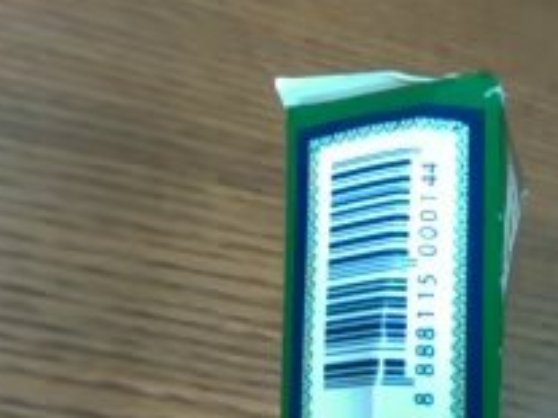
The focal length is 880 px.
The z-distance from the camera to the point at [316, 327] is 8.2 cm.
Comparing the point at [416, 227] and the point at [551, 6], the smaller distance from the camera belongs to the point at [416, 227].
Measured from the camera, the point at [527, 141] is 17.2 cm away.
